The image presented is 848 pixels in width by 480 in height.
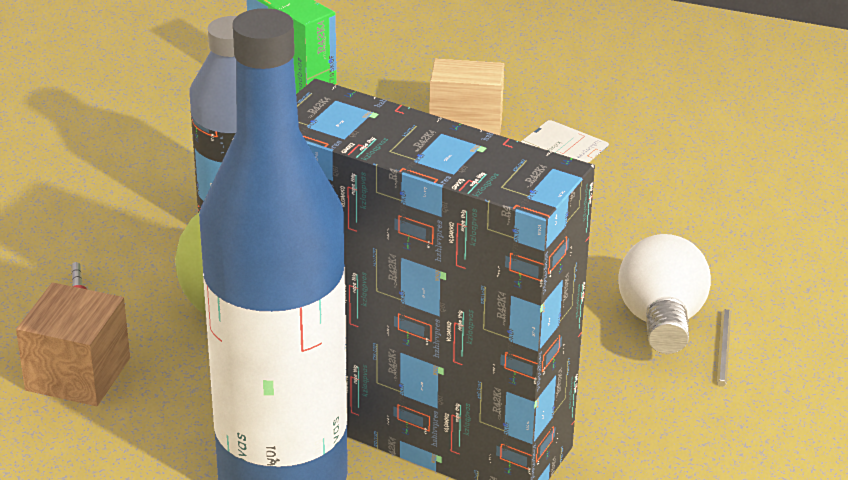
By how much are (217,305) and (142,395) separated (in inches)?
7.15

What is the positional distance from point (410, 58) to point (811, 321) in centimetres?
41.9

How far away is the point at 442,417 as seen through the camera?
3.540ft

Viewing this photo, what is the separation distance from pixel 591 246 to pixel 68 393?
0.370 metres

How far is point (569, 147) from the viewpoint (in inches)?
54.55

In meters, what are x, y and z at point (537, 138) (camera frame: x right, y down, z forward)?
(0.084, -0.075, 1.395)

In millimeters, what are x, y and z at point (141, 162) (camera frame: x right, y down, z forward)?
(-204, -56, 1365)

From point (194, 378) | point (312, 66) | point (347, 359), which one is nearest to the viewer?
point (347, 359)

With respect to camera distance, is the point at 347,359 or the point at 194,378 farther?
the point at 194,378

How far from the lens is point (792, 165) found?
137.2 cm

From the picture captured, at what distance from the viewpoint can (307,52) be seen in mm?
1361

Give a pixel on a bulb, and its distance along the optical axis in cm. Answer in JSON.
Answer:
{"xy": [665, 287], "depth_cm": 117.8}

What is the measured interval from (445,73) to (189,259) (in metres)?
0.287

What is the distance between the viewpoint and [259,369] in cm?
101.1

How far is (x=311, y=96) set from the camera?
1.055 m

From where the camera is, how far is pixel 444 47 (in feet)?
4.925

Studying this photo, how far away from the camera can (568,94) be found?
1447mm

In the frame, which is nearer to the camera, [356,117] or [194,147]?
[356,117]
